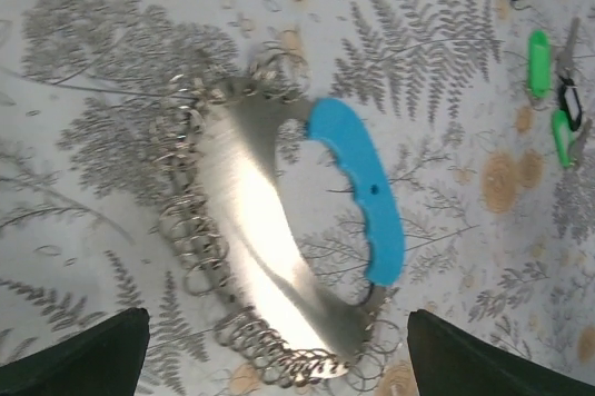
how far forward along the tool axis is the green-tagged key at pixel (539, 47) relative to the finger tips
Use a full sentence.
Ignoring sideways offset, the green-tagged key at pixel (539, 47) is ahead of the fingertips along the gripper's pointing direction by 251 millimetres.
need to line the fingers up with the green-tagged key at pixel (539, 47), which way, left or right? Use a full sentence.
To grasp the green-tagged key at pixel (539, 47), the jaws have to slide right.
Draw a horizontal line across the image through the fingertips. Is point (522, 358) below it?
Yes.
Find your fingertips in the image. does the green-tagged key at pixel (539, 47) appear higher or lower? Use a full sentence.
In the image, the green-tagged key at pixel (539, 47) appears higher than the fingertips.
